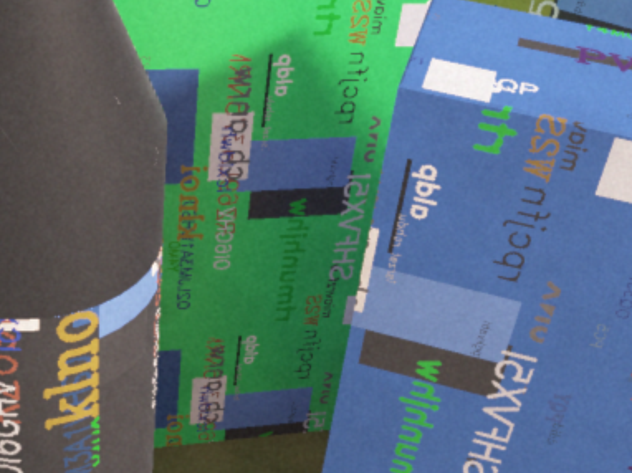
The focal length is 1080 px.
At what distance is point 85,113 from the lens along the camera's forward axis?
0.254 meters

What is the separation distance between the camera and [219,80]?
34.1 cm

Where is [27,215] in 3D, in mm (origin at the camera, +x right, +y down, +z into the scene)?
(-69, -5, 254)

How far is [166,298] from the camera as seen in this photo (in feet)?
1.281

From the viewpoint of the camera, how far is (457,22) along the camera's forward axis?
29.9cm

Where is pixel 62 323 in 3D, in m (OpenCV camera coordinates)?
(-0.066, 0.023, 0.277)

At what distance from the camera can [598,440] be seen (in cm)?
31.7

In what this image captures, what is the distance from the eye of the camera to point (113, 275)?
0.279m

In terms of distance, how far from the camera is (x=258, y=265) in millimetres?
392

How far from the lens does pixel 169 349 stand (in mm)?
407

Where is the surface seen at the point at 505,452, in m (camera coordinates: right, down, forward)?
(0.057, 0.066, 0.328)

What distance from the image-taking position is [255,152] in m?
0.362
